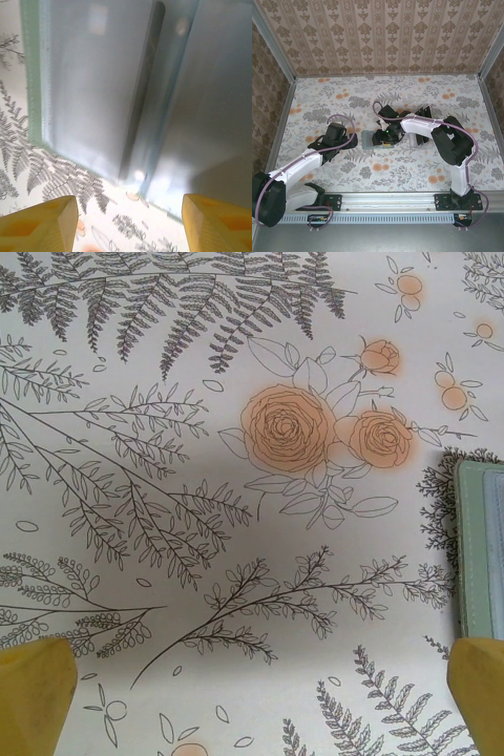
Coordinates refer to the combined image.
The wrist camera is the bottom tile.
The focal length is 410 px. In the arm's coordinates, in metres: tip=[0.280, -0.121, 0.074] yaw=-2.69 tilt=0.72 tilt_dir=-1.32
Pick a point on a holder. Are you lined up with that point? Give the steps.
Holder: pixel (471, 557)
Where the gripper would land if lowered vertically: (248, 637)
Error right in the image ≈ 0.089 m
Error up in the image ≈ 0.029 m
Image right, in the arm's axes = (cos(yaw), sin(yaw)) = (cos(-2.69), sin(-2.69)) = (-0.900, -0.436)
Image up, in the arm's axes = (-sin(yaw), cos(yaw)) = (0.436, -0.900)
Move = error right * image right + error up * image up = 0.089 * (-0.900, -0.436) + 0.029 * (0.436, -0.900) = (-0.067, -0.065) m
Target = tip + move = (0.280, -0.121) + (-0.067, -0.065) = (0.213, -0.186) m
Length of the move = sqrt((-0.067)^2 + (-0.065)^2) = 0.093 m
Lined up (within 0.02 m)? 0.093 >= 0.02, so no
